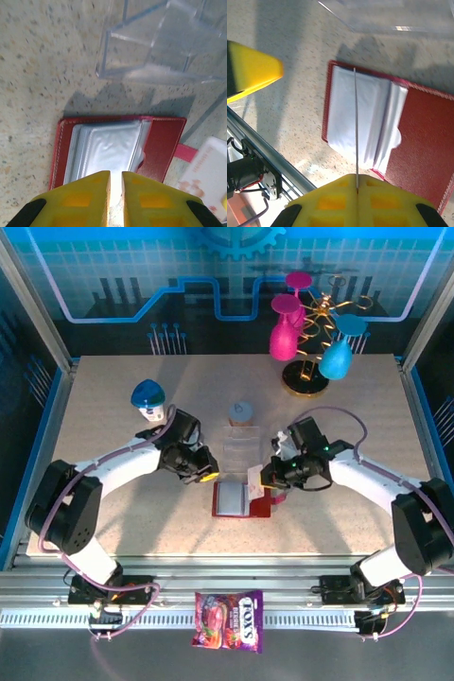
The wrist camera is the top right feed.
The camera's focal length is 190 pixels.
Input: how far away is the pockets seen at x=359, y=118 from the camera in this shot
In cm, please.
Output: 18.5 cm
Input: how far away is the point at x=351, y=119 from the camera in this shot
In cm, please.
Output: 19.4 cm
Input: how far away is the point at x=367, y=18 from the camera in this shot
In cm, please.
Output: 16.8 cm
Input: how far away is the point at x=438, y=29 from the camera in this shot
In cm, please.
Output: 12.7 cm
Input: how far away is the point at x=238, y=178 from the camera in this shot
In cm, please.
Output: 41.7 cm
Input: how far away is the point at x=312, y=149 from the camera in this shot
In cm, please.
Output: 28.6 cm
